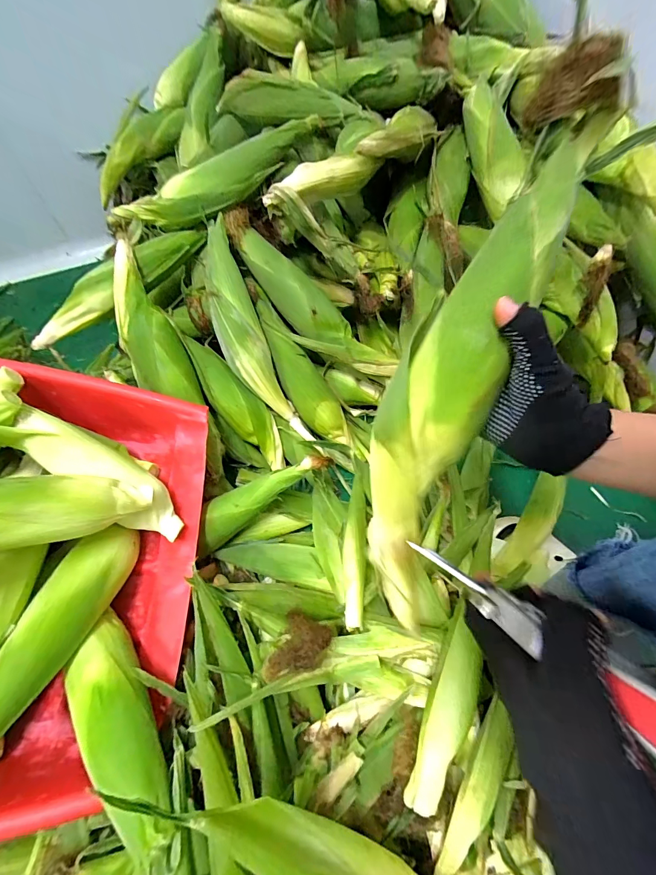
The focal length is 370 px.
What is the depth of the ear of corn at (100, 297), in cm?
53.1
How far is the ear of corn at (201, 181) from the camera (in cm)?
53.0
